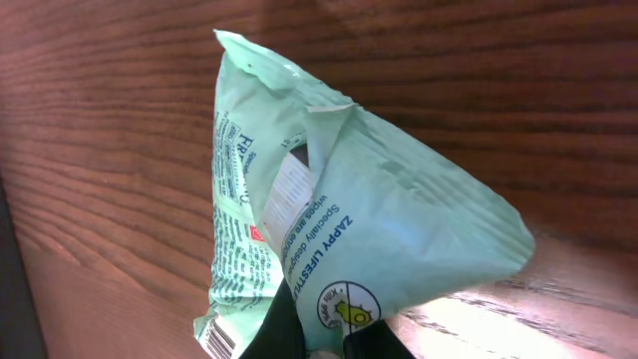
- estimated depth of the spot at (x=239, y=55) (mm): 88
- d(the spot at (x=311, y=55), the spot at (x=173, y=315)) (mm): 156
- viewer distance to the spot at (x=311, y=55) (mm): 100
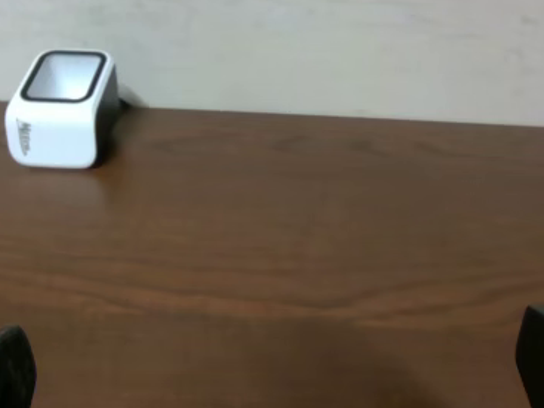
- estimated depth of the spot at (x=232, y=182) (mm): 470
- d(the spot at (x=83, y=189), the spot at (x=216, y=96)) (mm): 227
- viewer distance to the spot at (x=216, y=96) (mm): 603
